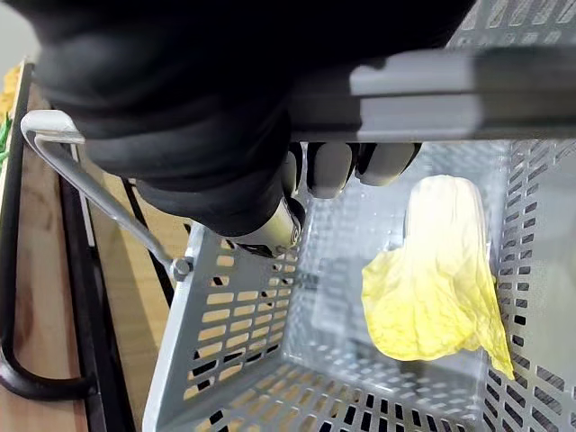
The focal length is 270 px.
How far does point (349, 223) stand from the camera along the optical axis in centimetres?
33.6

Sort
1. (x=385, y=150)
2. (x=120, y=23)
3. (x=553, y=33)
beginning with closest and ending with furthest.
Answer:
(x=120, y=23) → (x=385, y=150) → (x=553, y=33)

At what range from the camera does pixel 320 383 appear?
0.283 m

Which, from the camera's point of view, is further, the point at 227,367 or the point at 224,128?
the point at 227,367

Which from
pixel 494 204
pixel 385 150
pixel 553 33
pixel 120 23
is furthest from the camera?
pixel 494 204

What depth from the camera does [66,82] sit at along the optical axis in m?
0.043

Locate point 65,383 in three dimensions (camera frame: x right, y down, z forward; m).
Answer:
(-0.196, 0.146, 0.246)

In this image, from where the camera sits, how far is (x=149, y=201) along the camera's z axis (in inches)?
2.72

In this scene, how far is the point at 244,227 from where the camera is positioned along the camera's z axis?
3.30 inches

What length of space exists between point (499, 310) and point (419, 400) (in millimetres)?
116

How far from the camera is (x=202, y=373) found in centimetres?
22.9

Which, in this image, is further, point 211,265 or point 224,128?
point 211,265

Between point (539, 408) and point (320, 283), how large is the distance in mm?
210

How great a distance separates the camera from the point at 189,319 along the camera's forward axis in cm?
21.0

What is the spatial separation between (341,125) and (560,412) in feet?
0.710

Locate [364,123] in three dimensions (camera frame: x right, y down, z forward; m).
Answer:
(0.019, -0.023, 0.063)

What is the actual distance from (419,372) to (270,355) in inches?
6.19

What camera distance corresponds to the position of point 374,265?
29.0cm

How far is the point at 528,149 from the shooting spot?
0.237 metres

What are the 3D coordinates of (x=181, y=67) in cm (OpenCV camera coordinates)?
(-1.5, -2.4, 4.1)

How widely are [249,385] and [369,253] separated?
0.623 ft

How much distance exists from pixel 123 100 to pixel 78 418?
31.1 cm

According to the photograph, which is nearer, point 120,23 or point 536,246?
point 120,23
